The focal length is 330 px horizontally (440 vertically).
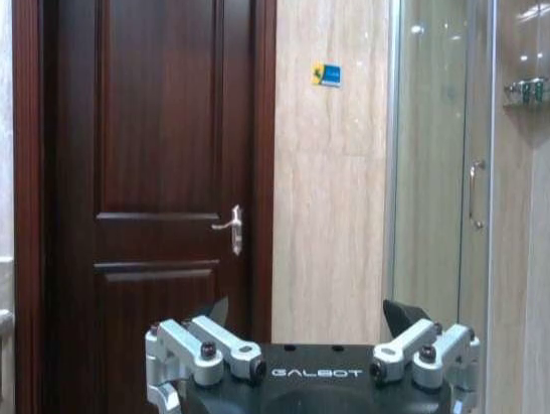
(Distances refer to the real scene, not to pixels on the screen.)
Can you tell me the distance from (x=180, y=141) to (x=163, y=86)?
0.547 feet

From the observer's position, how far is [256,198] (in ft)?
4.049

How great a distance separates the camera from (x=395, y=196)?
1.361 meters

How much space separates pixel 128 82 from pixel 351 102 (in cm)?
86.8

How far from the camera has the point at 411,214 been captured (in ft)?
4.352

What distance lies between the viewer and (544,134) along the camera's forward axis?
60.92 inches

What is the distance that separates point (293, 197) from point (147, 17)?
0.746 metres

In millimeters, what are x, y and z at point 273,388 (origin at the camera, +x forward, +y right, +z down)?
(120, 0, 50)

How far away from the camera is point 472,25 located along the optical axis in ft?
3.250

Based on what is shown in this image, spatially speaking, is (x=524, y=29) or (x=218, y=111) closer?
(x=218, y=111)

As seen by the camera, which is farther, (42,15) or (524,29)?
(524,29)

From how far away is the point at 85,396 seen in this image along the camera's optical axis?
1205 millimetres

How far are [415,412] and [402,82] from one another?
4.639 ft

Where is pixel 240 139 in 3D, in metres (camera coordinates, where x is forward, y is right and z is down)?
(1.322, -0.135, -0.205)

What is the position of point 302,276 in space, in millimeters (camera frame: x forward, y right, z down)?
(1296, 111, 205)

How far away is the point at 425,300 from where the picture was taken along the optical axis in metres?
1.164

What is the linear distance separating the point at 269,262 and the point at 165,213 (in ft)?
1.378

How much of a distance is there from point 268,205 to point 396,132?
600 millimetres

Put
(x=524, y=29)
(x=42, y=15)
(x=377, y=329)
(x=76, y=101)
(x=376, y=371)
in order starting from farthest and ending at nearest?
(x=524, y=29) → (x=377, y=329) → (x=76, y=101) → (x=42, y=15) → (x=376, y=371)

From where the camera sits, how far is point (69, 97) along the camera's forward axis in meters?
1.168

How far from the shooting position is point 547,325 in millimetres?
1487

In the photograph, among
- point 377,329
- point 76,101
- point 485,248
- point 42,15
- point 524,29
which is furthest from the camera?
point 524,29
